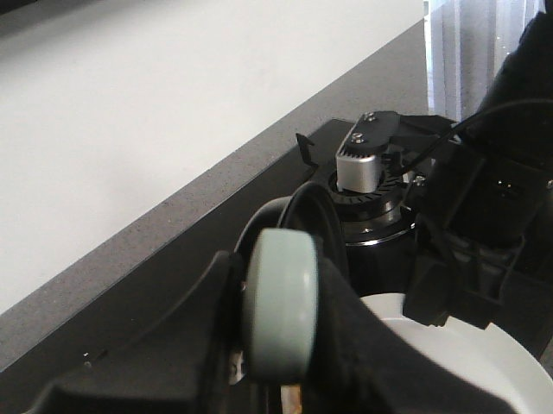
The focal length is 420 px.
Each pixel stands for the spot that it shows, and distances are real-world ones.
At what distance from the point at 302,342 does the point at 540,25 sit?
20.9 centimetres

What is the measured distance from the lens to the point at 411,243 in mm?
460

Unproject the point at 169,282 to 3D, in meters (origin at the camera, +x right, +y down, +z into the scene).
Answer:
(-0.129, 0.114, 0.509)

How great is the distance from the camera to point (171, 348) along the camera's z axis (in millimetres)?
69

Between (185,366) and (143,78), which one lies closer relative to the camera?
(185,366)

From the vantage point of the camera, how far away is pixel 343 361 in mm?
73

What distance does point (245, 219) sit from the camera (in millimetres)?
573

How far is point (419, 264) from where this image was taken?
0.938ft

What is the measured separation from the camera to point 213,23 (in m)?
0.631

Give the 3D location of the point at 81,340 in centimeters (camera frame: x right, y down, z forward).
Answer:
(-21.3, 16.7, 46.6)

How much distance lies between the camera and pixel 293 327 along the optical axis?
89 millimetres

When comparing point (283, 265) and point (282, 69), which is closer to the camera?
point (283, 265)

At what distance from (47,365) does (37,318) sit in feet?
0.275

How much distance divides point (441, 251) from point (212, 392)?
21.4 cm

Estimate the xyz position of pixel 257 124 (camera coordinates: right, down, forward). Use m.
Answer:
(-0.034, -0.113, 0.753)

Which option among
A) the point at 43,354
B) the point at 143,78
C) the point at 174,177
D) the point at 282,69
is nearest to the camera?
the point at 43,354

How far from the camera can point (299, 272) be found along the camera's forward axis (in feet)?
0.312

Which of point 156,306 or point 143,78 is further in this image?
point 143,78

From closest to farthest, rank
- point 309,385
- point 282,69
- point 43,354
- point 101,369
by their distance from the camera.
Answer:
point 101,369
point 309,385
point 43,354
point 282,69

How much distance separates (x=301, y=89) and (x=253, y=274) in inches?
28.98

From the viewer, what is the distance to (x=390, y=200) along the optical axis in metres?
0.483

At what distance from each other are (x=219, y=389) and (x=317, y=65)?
784 mm
